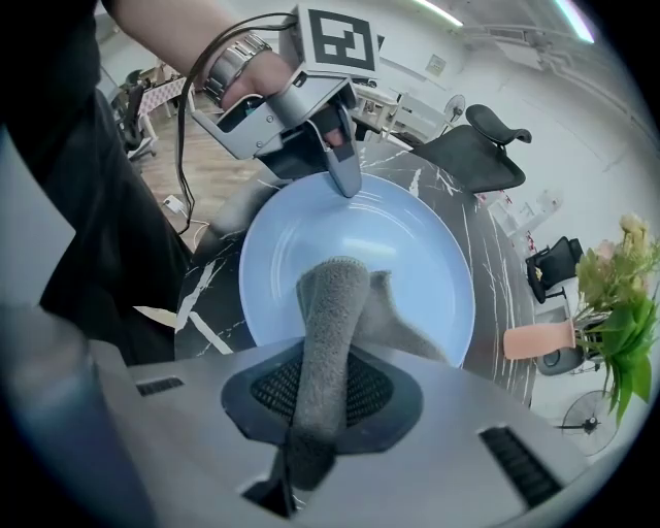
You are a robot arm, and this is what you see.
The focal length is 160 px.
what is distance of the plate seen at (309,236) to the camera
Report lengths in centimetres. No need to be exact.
17 cm or so.

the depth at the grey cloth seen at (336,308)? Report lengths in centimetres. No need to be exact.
I'd say 9 cm.

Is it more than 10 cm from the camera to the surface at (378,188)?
Yes

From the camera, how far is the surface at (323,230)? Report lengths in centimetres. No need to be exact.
It's roughly 17 cm from the lens.

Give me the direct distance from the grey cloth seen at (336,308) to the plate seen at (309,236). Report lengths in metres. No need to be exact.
Looks like 0.10 m.

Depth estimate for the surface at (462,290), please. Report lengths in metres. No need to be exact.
0.16 m from the camera.

